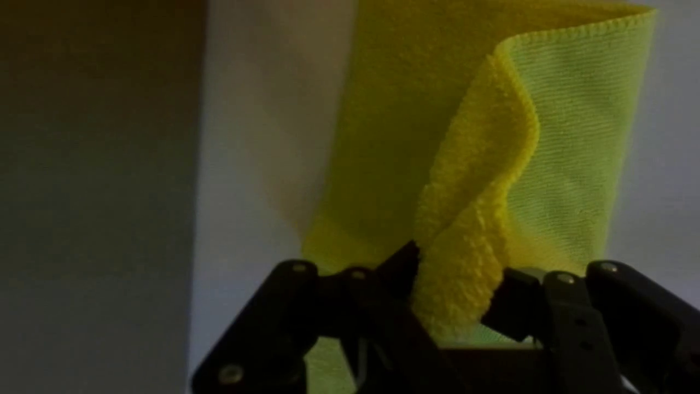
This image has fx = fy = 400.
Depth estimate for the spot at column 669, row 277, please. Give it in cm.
I'd say 17.9 cm.
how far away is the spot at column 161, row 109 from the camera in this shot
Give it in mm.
I'd say 255 mm.
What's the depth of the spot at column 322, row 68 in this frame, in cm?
Roughly 21.1 cm.
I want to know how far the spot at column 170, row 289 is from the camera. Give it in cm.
About 33.0 cm from the camera.
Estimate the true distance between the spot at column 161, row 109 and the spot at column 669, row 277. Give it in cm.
It comes to 28.8 cm.
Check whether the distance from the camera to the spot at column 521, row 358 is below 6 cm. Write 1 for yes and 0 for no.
0
